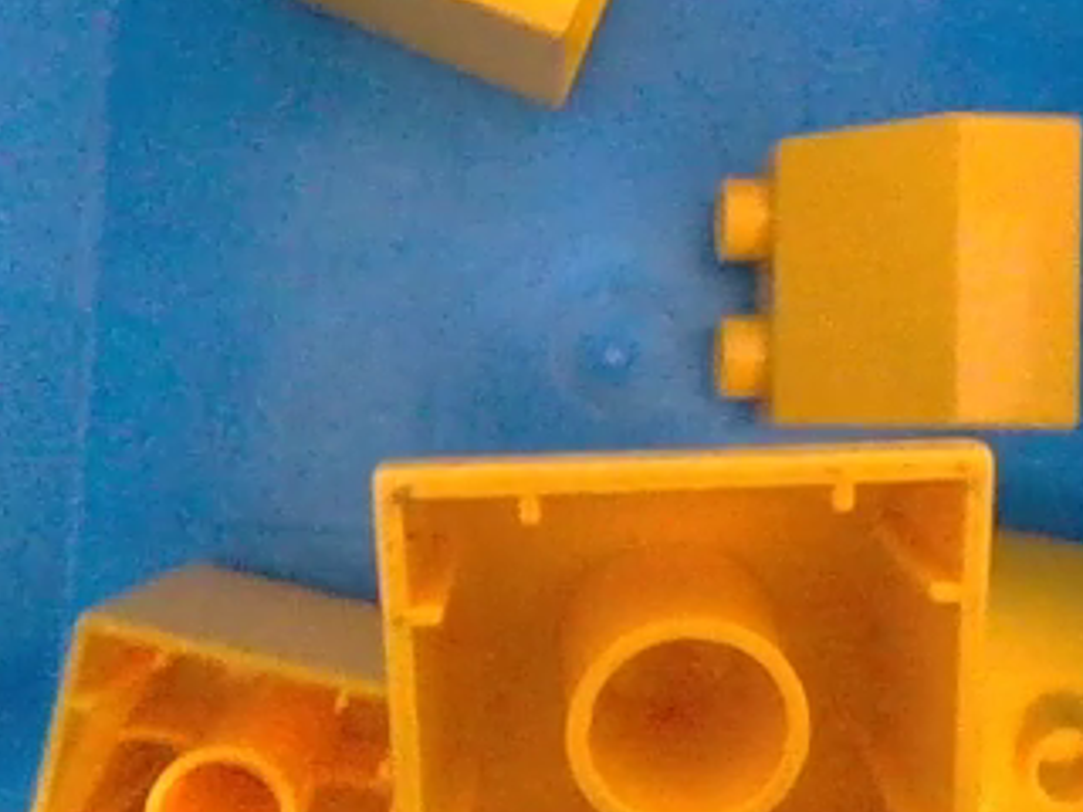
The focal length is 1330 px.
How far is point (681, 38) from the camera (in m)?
0.162
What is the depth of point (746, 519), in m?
0.084
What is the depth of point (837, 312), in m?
0.144
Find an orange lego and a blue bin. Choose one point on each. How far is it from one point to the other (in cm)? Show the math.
Orange lego: pixel (912, 248), depth ≈ 13.7 cm
Blue bin: pixel (18, 265), depth ≈ 14.0 cm
Offset in the image plane ≈ 9.4 cm
Depth offset = 14.0 - 13.7 = 0.3 cm
Distance = sqrt(offset in the image plane^2 + depth offset^2) = sqrt(9.4^2 + 0.3^2) = 9.4 cm
